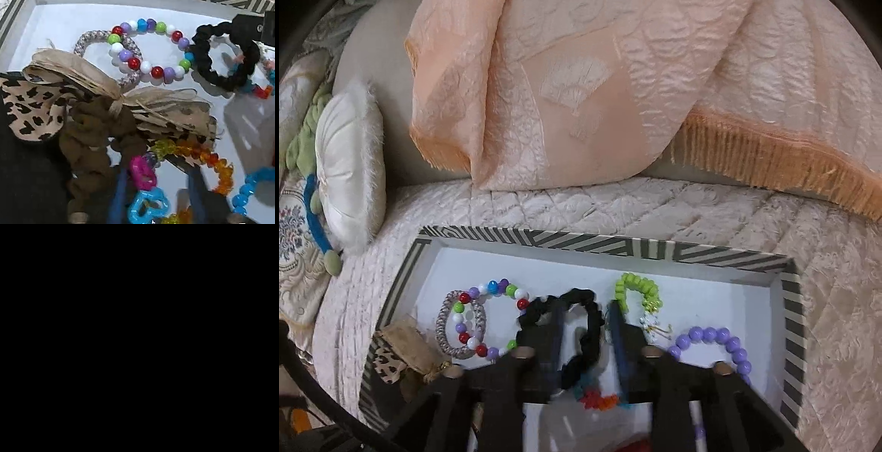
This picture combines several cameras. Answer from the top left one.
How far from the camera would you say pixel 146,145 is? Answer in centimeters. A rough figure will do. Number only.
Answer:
15
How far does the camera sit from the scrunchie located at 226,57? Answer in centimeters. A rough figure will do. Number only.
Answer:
20
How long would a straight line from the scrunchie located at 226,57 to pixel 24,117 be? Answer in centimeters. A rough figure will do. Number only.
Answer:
17
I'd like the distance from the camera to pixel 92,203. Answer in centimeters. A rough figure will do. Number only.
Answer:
9
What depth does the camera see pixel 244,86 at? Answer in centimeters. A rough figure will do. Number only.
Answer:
18
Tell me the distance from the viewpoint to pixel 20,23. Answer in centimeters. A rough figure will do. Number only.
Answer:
19
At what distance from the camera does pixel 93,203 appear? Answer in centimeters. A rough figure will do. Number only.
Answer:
9
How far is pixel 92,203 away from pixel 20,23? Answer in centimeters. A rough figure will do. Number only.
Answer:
17
